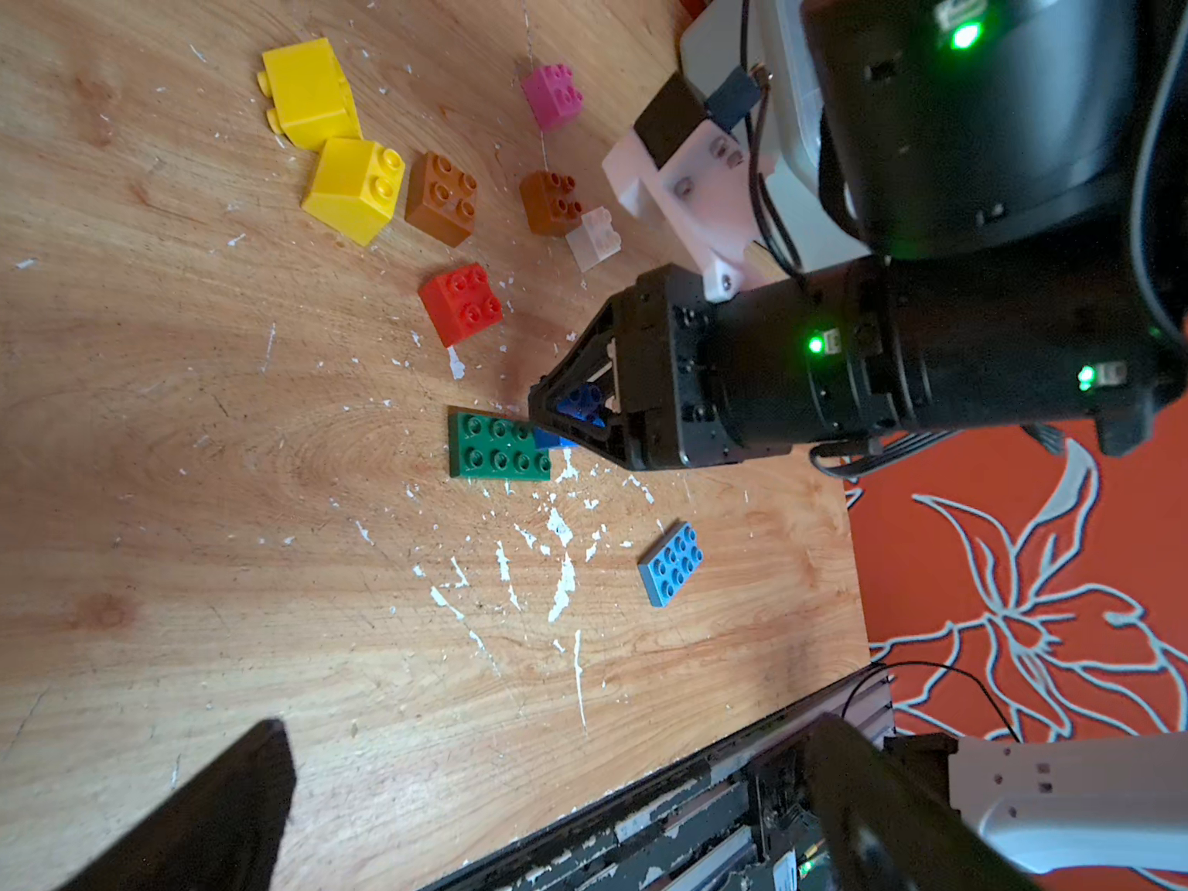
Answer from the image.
From the camera's viewpoint, the farther of the green lego plate and the blue brick at pixel (674, 558) is the blue brick.
The real-world width of the green lego plate is close to 31 millimeters.
